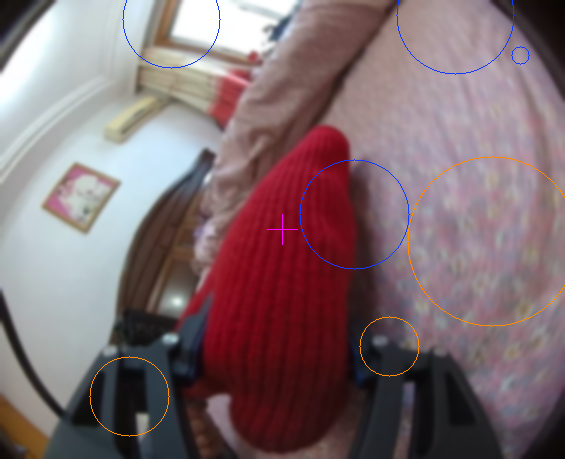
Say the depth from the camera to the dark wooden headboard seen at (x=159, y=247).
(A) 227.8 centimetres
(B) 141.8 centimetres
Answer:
(B)
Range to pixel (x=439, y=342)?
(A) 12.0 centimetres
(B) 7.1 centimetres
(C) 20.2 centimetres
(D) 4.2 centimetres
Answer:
(B)
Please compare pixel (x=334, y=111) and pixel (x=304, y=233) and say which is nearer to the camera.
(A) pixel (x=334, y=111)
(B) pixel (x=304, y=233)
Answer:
(B)
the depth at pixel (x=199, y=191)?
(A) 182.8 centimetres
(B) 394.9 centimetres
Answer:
(A)
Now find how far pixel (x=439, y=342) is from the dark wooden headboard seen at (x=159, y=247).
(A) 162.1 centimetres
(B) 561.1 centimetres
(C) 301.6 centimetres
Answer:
(A)
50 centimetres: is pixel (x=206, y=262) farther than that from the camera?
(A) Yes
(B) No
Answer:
(A)
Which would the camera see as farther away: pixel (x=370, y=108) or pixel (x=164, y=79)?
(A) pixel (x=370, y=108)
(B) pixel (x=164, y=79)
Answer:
(B)
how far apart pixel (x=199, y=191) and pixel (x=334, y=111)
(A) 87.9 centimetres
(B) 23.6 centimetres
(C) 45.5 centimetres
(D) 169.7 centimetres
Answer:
(D)
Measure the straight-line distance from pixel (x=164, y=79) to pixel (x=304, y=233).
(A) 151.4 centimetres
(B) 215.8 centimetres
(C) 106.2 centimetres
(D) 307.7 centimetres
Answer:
(D)
